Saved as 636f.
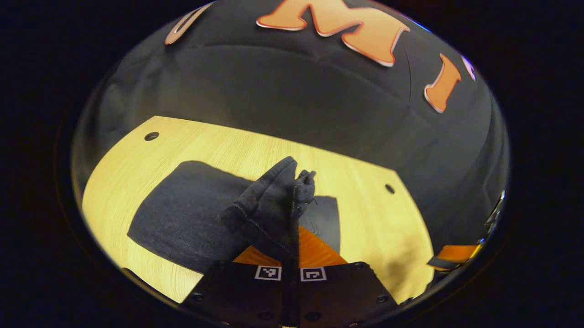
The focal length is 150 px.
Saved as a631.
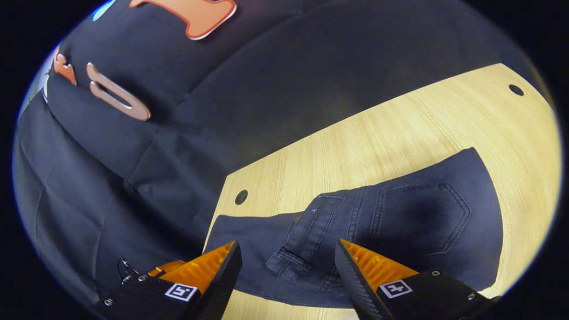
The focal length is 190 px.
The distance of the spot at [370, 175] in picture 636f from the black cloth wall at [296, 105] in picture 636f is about 40 centimeters.
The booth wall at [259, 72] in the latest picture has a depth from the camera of 37 centimeters.
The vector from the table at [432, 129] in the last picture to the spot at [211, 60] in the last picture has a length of 50 centimeters.
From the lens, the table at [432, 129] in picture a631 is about 29 centimeters away.
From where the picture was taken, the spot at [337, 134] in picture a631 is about 47 centimeters away.
